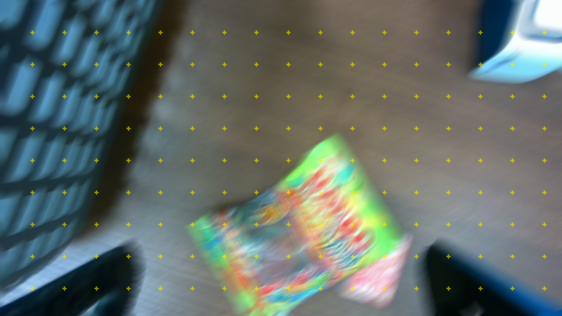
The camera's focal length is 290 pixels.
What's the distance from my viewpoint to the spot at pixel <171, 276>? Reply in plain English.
Along the camera's viewing axis, the spot at pixel <171, 276> is 30.4 cm out.
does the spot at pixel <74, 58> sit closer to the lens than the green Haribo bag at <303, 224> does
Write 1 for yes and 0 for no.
1
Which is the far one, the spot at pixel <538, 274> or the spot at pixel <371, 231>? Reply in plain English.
Given the spot at pixel <538, 274> and the spot at pixel <371, 231>, the farther one from the lens is the spot at pixel <538, 274>.
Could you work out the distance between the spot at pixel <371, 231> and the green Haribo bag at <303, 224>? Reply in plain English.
As the crow flies, the spot at pixel <371, 231> to the green Haribo bag at <303, 224> is 7.5 cm.
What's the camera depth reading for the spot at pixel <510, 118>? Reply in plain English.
The spot at pixel <510, 118> has a depth from the camera of 36.3 cm.
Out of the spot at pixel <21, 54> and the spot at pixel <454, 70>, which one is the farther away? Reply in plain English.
In this photo, of the spot at pixel <21, 54> and the spot at pixel <454, 70>, the more distant one is the spot at pixel <454, 70>.
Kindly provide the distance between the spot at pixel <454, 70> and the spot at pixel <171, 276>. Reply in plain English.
As the crow flies, the spot at pixel <454, 70> to the spot at pixel <171, 276> is 41.5 cm.
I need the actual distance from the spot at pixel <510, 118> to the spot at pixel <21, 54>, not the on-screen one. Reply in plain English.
Measured point to point, the spot at pixel <510, 118> and the spot at pixel <21, 54> are 47.9 cm apart.
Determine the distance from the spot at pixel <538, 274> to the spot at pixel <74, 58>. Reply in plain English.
The estimated distance from the spot at pixel <74, 58> to the spot at pixel <538, 274> is 53.6 cm.
